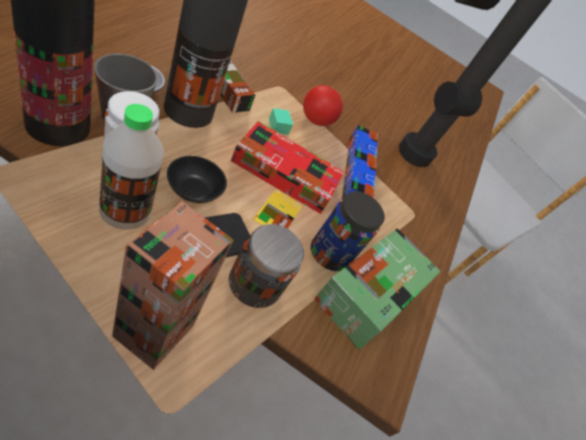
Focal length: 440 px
Range to the jar at 265,266? The jar at 265,266 sits about 522 mm away.
Range to the spot at pixel 278,116? The spot at pixel 278,116 sits about 829 mm away.
Range to the block at 280,121? The block at 280,121 sits about 822 mm away.
Range to the card at 278,210? The card at 278,210 sits about 718 mm away.
Range to the spot at pixel 165,277? The spot at pixel 165,277 sits about 364 mm away.
